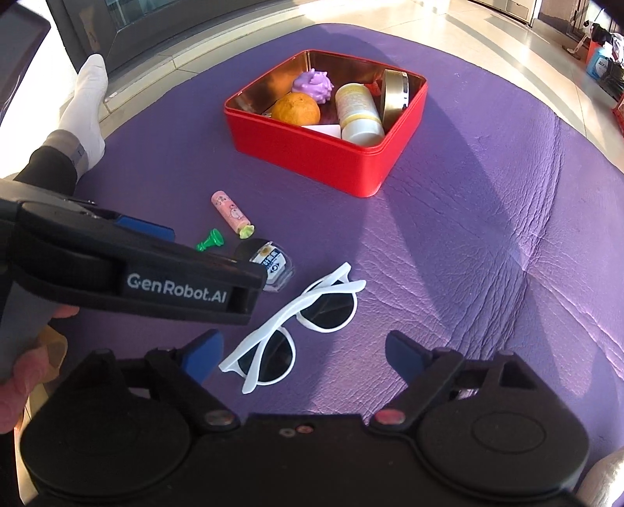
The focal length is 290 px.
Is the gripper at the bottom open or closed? It's open
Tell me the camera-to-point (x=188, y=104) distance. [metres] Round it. The camera is 0.40 metres from point (x=188, y=104).
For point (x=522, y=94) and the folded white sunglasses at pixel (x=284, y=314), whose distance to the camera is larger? point (x=522, y=94)
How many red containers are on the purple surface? Just one
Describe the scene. A round purple padded surface sits in sunlight on a tiled floor, with a red container holding an orange, a purple bumpy object and other small items. White-framed sunglasses, a pink tube, a small green object and a small dark and clear container lie beside it. Black gripper parts, one labelled GenRobotAI, fill the foreground, and a foot in a white sock is at the left.
